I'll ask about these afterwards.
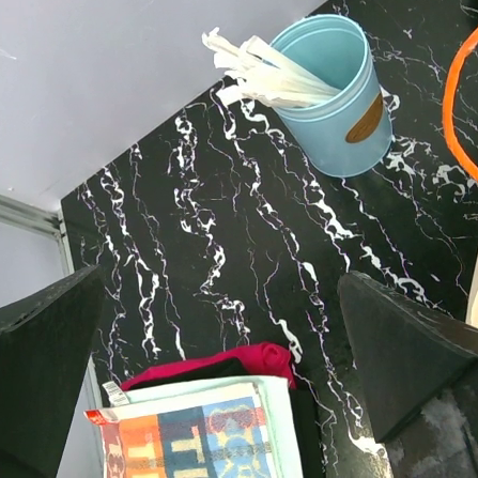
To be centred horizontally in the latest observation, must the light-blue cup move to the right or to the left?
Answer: left
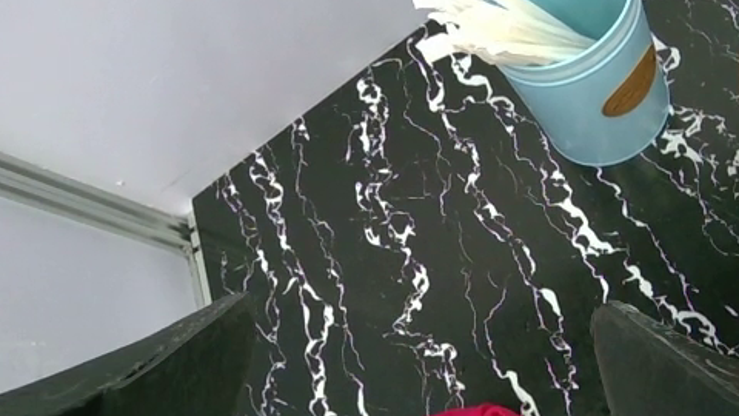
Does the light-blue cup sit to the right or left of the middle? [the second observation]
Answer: right
